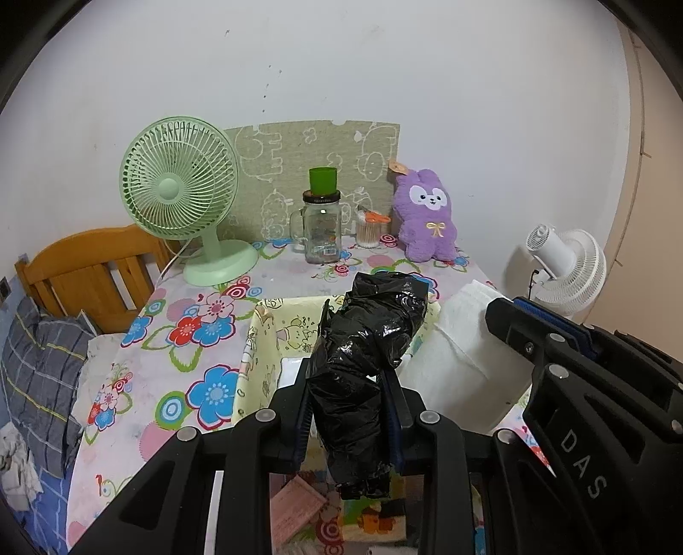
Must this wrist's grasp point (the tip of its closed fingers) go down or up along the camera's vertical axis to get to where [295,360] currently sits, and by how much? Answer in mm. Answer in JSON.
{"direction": "down", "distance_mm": 41}

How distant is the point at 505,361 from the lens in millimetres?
113

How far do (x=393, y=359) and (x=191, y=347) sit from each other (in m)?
0.341

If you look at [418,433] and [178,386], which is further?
[178,386]

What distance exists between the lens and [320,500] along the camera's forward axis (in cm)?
18.7

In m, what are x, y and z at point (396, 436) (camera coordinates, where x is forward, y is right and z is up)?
(0.071, 0.016, -0.042)

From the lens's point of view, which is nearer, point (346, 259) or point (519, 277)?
point (346, 259)

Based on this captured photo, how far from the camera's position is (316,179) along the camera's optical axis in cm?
43.6

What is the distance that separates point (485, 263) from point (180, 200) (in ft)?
2.718

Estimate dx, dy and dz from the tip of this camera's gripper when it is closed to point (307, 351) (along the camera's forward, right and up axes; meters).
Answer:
(0.178, -0.043, -0.030)

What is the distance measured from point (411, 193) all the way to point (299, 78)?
0.358m

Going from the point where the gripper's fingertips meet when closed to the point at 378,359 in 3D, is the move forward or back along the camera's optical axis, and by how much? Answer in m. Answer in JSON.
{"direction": "back", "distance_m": 0.030}

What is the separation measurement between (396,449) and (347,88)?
61.5 centimetres

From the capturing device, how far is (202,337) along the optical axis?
356 mm

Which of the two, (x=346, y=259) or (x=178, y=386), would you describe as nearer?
(x=178, y=386)

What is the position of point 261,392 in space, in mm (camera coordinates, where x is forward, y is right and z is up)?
(219, -75, -85)

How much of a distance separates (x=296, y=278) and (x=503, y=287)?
29.49 inches

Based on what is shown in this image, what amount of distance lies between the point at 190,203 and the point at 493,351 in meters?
0.417

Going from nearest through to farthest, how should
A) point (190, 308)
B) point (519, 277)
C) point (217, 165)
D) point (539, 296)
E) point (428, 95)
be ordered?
point (217, 165) → point (190, 308) → point (428, 95) → point (539, 296) → point (519, 277)

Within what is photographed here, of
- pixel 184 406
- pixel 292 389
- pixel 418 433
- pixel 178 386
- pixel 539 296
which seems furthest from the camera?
pixel 539 296

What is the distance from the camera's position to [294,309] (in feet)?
0.903

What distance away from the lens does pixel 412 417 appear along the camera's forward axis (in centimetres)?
7.7

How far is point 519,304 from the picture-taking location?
0.113 metres

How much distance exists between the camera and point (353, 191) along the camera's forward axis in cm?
58.4

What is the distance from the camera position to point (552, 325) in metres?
0.084

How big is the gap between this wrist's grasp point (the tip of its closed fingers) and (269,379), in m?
0.148

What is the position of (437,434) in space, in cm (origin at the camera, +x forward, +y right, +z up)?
(6.6, 2.7, -4.0)
